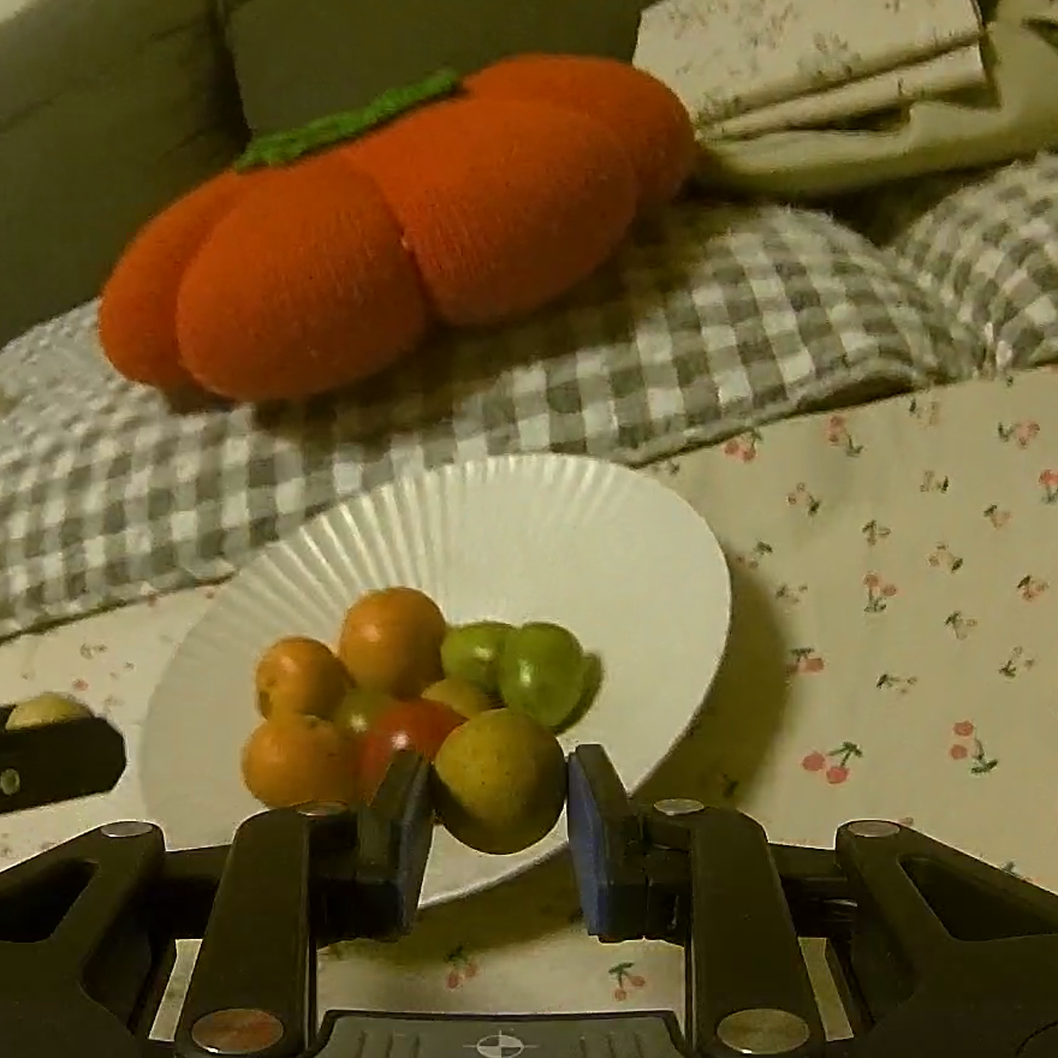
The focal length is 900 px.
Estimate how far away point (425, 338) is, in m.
0.450
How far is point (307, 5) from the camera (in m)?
0.788
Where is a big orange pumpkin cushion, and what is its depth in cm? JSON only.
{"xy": [451, 202], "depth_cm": 38.0}
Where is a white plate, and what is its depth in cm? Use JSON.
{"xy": [577, 544], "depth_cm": 32.9}
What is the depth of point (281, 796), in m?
0.260
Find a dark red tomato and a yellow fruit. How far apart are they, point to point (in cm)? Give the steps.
Dark red tomato: pixel (417, 723), depth ~ 25.5 cm
Yellow fruit: pixel (391, 631), depth ~ 30.5 cm
Difference in the image plane ~ 2.6 cm
Depth difference = 30.5 - 25.5 = 5.0 cm
Distance = sqrt(difference in the image plane**2 + depth difference**2) = sqrt(2.6**2 + 5.0**2) = 5.6 cm
